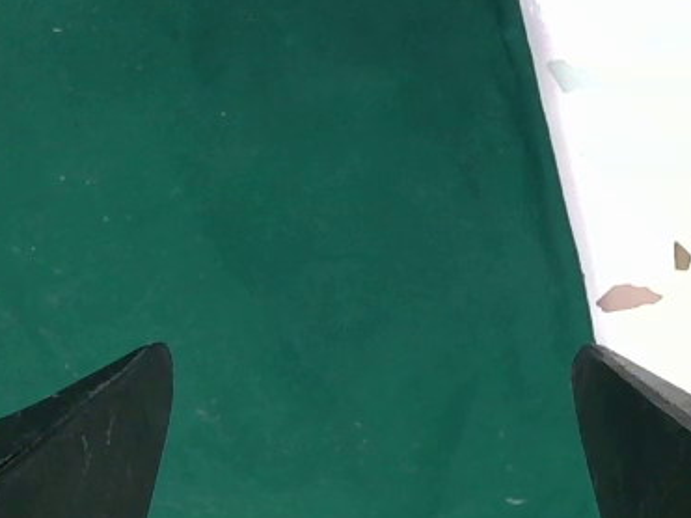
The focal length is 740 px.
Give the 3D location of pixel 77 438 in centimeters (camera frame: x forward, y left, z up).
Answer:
(10.4, 3.8, -2.5)

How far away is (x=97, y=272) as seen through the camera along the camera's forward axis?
243 millimetres

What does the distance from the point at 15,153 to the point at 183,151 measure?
5.0 centimetres

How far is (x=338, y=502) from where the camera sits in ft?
0.998

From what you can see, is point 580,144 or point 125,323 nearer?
point 580,144

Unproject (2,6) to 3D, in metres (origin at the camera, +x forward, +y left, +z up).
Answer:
(0.196, 0.090, 0.066)

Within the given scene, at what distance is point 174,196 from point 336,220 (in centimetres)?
5.0

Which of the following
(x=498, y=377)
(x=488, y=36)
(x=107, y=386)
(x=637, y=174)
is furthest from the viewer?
(x=498, y=377)

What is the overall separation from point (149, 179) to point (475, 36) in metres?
0.103

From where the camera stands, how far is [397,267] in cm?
23.5

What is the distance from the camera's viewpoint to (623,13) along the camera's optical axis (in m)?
0.188

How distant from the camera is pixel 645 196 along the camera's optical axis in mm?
219

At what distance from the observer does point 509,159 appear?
21.1cm

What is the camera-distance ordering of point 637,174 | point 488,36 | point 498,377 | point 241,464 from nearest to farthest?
1. point 488,36
2. point 637,174
3. point 498,377
4. point 241,464

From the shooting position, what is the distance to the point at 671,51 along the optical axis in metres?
0.193

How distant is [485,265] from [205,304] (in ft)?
0.307

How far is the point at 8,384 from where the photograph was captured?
27.4 cm

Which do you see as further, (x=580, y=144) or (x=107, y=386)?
(x=580, y=144)

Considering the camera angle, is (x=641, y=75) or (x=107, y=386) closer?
(x=107, y=386)

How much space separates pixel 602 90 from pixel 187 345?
0.159 meters

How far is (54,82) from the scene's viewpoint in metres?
0.207

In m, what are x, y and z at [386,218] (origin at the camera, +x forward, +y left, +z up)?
(0.225, -0.013, 0.012)

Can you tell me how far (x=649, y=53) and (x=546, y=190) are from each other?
0.047 meters
